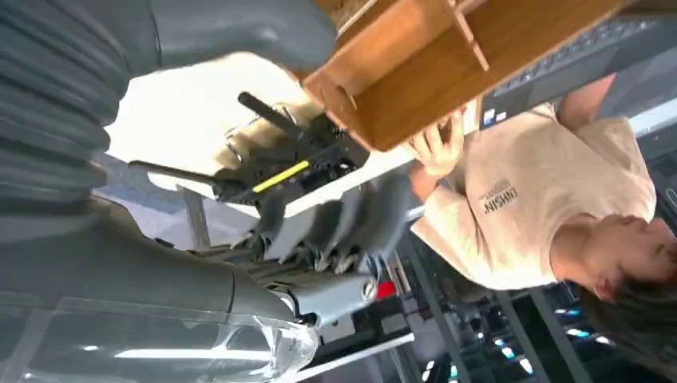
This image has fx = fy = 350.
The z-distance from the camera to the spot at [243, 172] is 0.409 metres.
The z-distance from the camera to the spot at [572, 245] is 0.666 metres.
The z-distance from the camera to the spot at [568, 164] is 0.775 metres.
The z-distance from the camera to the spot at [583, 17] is 0.200 metres.
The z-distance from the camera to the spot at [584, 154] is 0.784 metres.
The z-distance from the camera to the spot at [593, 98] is 0.808 metres.
